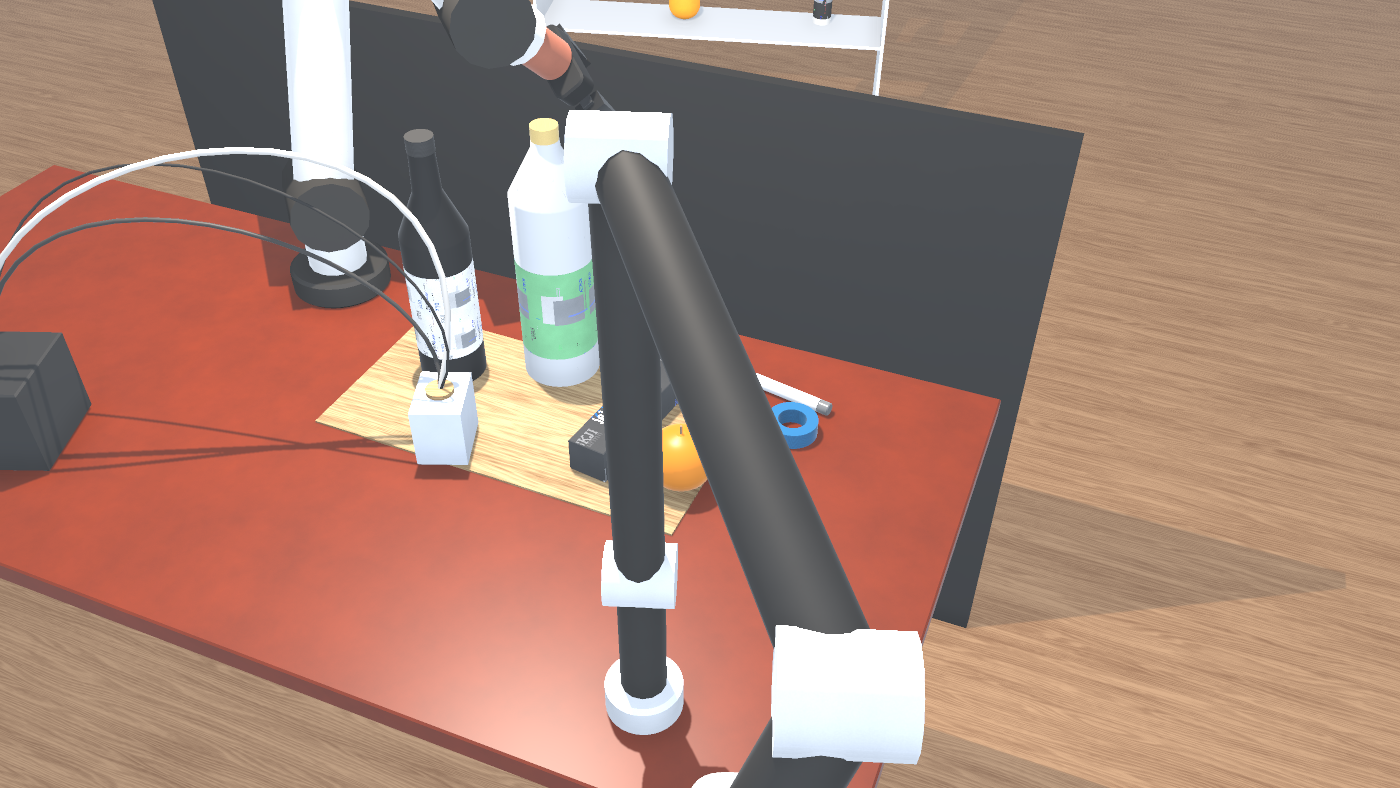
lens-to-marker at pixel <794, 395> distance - 1.36 m.
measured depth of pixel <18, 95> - 3.57 m.
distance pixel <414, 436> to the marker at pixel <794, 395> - 0.42 m.
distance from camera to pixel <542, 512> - 1.23 m.
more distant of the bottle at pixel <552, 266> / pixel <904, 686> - The bottle at pixel <552, 266>.
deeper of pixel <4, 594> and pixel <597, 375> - Pixel <4, 594>.
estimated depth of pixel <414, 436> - 1.25 m.
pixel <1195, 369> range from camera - 2.60 m.
